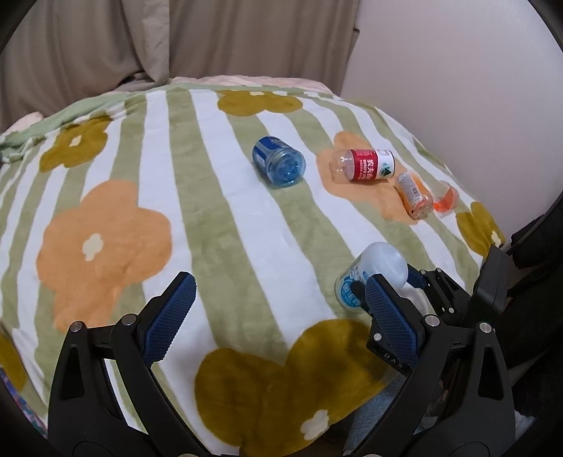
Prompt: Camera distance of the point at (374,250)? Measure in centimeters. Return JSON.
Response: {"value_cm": 20.0}

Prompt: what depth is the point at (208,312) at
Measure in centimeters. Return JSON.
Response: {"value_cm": 20.6}

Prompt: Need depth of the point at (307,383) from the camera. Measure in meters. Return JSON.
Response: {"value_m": 0.176}

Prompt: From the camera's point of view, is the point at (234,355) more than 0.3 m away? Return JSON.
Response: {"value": false}

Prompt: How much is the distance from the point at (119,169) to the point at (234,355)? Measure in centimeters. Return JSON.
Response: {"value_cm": 39.4}

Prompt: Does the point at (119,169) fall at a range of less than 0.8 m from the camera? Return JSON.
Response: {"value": true}

